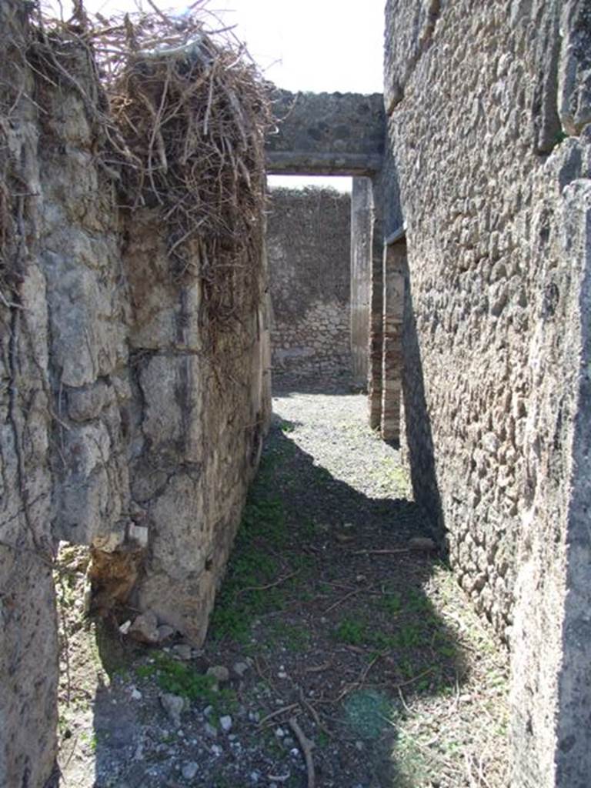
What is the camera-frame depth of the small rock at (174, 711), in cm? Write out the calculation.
Edge pixels: (174, 694), (174, 724)
Physical size across the line of sight: about 12.3 cm
Size in pixels = 724 - 694 = 30 px
Focal length: about 620 px
Distance from the camera = focal length * physical size / size in pixels = 620 * 12.3 / 30 = 254.2 cm
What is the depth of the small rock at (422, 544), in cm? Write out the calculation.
Edge pixels: (408, 542), (436, 546)
Physical size across the line of sight: about 19.1 cm
Size in pixels = sqrt((436 - 408)^2 + (546 - 542)^2) = 28 px
Distance from the camera = focal length * physical size / size in pixels = 620 * 19.1 / 28 = 422.9 cm
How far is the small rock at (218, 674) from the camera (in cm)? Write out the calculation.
Edge pixels: (206, 674), (230, 675)
Physical size across the line of sight: about 10.5 cm
Size in pixels = sqrt((230 - 206)^2 + (675 - 674)^2) = 24 px
Distance from the camera = focal length * physical size / size in pixels = 620 * 10.5 / 24 = 271.2 cm
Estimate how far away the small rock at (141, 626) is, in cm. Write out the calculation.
Edge pixels: (148, 612), (148, 644)
Physical size across the line of sight: about 14.4 cm
Size in pixels = 644 - 612 = 32 px
Distance from the camera = focal length * physical size / size in pixels = 620 * 14.4 / 32 = 279.0 cm
